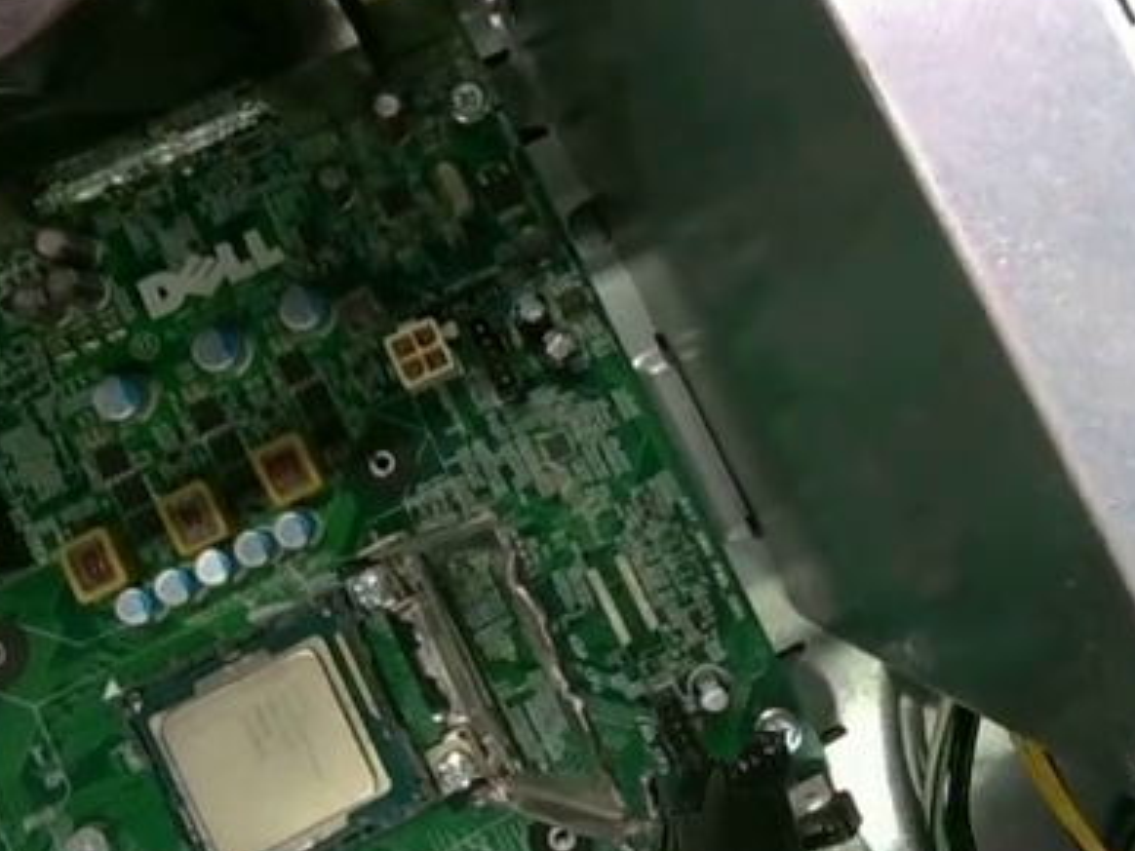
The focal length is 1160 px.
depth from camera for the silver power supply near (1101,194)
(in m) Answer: 0.084 meters
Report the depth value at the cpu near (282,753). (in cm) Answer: 20.0 centimeters
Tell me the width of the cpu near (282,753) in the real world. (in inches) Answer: 1.3 inches
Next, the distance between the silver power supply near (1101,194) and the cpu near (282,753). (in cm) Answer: 17.3 centimeters
